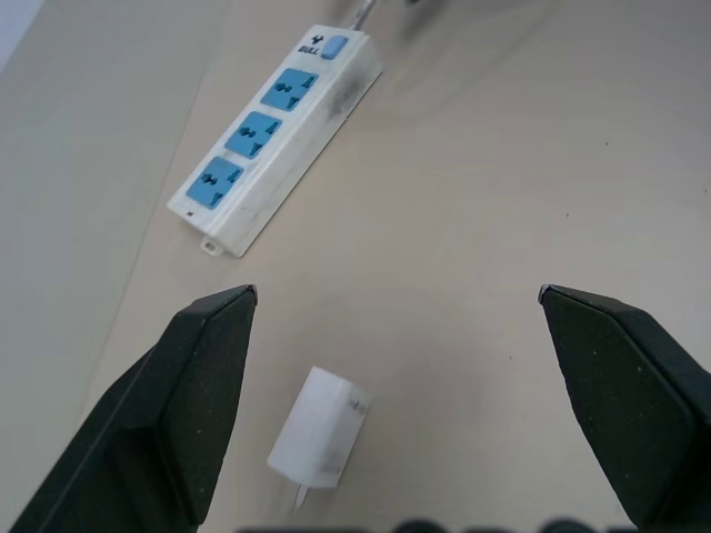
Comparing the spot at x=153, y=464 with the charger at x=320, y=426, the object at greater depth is the charger at x=320, y=426.
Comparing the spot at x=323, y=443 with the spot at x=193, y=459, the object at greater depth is the spot at x=323, y=443.
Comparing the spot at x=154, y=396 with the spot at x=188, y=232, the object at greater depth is the spot at x=188, y=232.
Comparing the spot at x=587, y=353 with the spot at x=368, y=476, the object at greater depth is the spot at x=368, y=476.
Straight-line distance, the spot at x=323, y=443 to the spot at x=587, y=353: 5 in.
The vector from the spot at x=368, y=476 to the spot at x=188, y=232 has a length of 8 in.
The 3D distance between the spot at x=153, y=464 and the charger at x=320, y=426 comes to 5 in.
